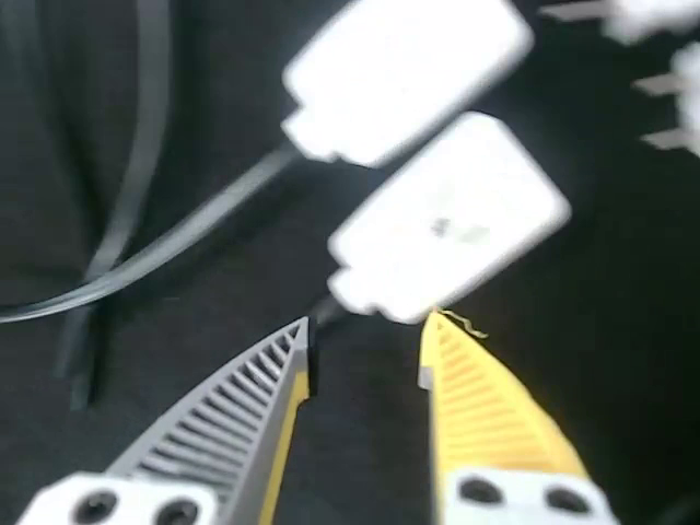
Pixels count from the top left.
- How far back from the lens is the point at x=691, y=104, in mm?
= 126
- For this image, determine the depth of the point at x=273, y=81. Measure in mm.
= 143
- If I drew a straight line from the point at x=410, y=488 to the point at x=273, y=81, how long would it be, in mm?
= 126
